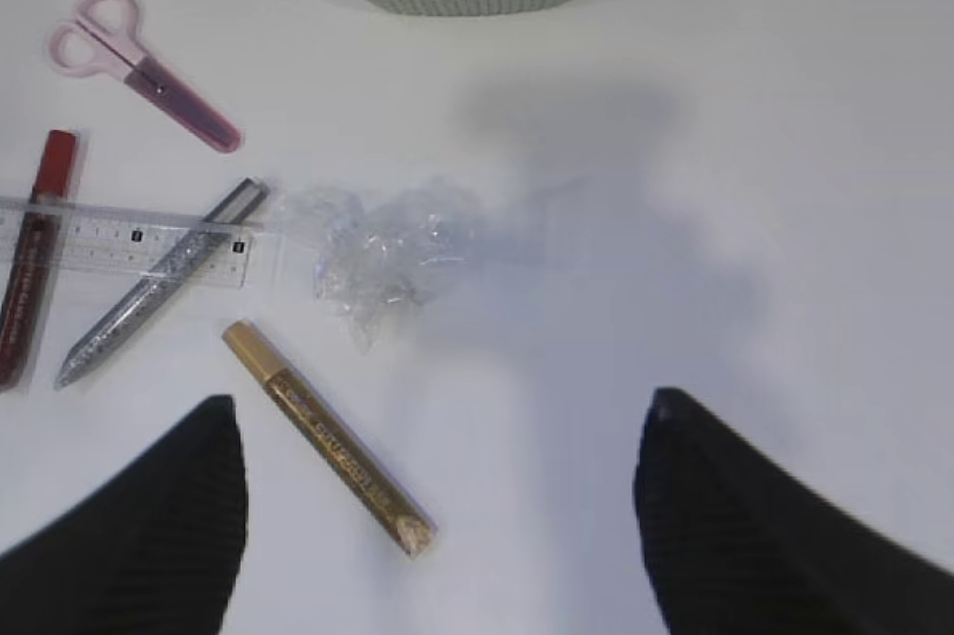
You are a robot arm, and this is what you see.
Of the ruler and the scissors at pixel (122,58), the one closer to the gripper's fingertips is the ruler.
